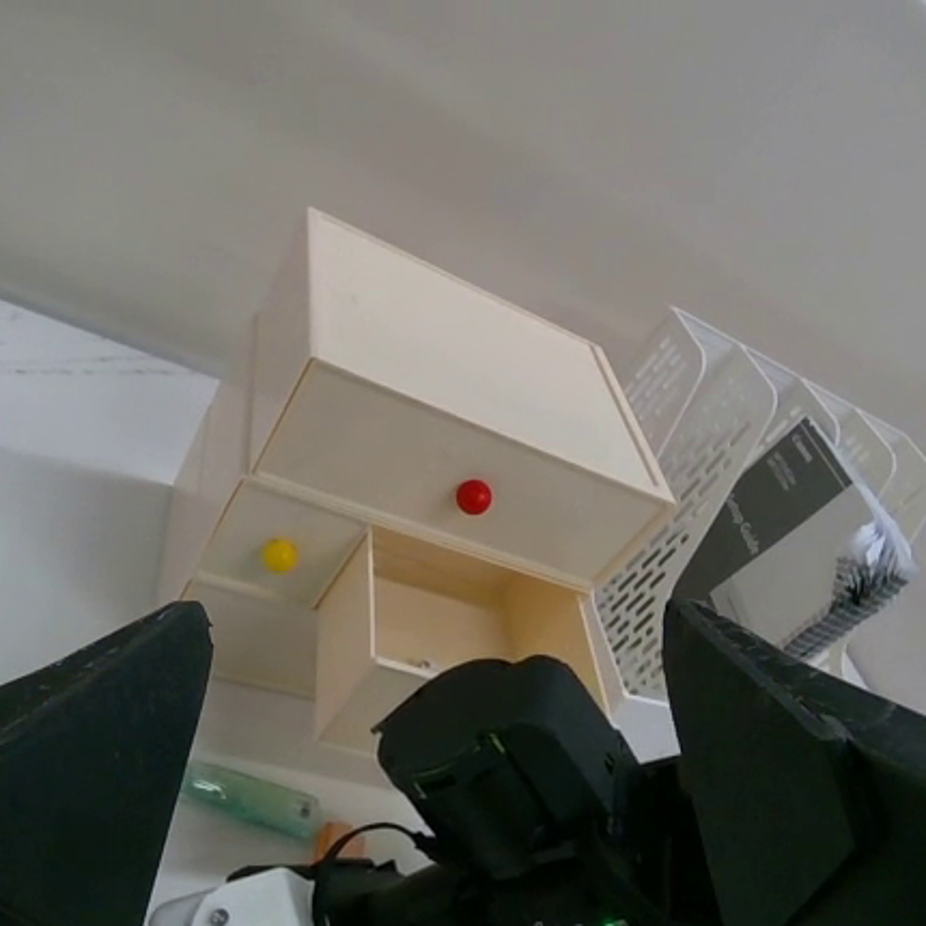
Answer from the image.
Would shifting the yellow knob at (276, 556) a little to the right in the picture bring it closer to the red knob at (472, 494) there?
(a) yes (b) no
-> a
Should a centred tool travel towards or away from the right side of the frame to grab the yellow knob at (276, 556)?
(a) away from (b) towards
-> a
